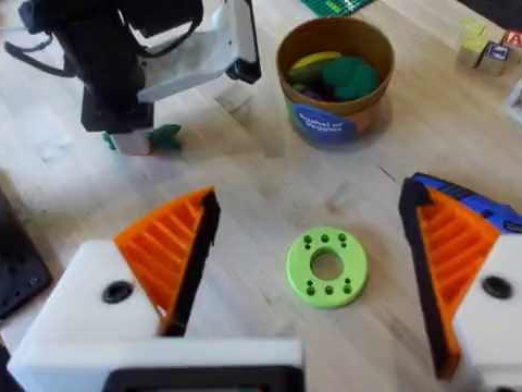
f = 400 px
Q: Determine whether the disc is narrower than 200mm.
A: yes
Q: How far away from the viewer does the disc sit? Tell me briefly.
A: Depth: 447mm.
Q: Taking depth into account, what's the distance between the bucket located at (x=335, y=76) and the disc located at (x=325, y=265)? Tell me briefly.
A: About 216mm, straight-line.
Q: If I'm looking through this camera, how far away is the bucket? Tell me briefly.
A: Approximately 459mm.
